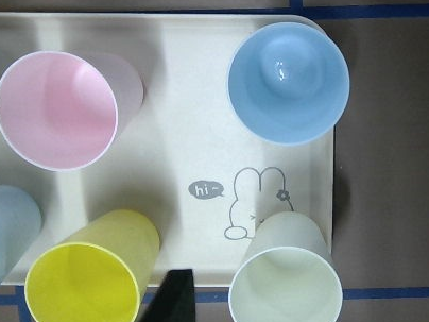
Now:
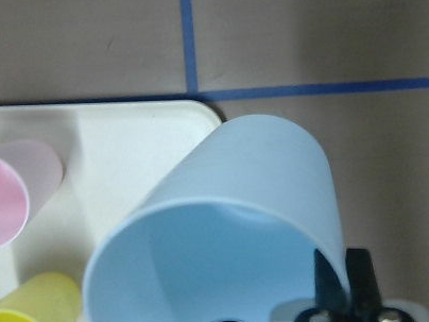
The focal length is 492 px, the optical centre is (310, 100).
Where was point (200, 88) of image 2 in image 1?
[304, 3]
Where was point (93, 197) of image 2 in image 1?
[176, 125]
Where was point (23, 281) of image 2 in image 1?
[94, 217]
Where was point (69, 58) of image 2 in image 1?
out of view
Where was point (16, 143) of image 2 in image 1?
[96, 54]
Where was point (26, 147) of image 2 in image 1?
[107, 58]
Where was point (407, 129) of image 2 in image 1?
out of view
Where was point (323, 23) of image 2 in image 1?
out of view
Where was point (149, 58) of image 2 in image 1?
out of view
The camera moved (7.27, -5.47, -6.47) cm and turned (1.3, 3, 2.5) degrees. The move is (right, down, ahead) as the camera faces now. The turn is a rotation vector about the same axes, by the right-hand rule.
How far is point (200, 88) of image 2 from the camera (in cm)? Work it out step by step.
Same point in image 1: (304, 3)
Lens distortion: small
With the camera's turn undone = (304, 3) rotated by (-1.3, -3, -2.5) degrees = (274, 15)
Parallax in x = 274 - 200 = 74 px
Pixels from centre = 274 - 310 = -36 px
Depth = (focal length * move right - pixels from centre * move ahead) / parallax = (492 * 7.27 - (-36) * (-6.47)) / 74 = (3576.84 - 232.92) / 74 = 3343.92 / 74 = 45.2 cm
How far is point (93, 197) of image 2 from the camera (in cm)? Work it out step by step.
Same point in image 1: (176, 125)
Lens distortion: small
With the camera's turn undone = (176, 125) rotated by (-1.3, -3, -2.5) degrees = (149, 143)
Parallax in x = 149 - 93 = 56 px
Pixels from centre = 149 - 310 = -161 px
Depth = (focal length * move right - pixels from centre * move ahead) / parallax = (492 * 7.27 - (-161) * (-6.47)) / 56 = (3576.84 - 1041.67) / 56 = 2535.17 / 56 = 45.3 cm
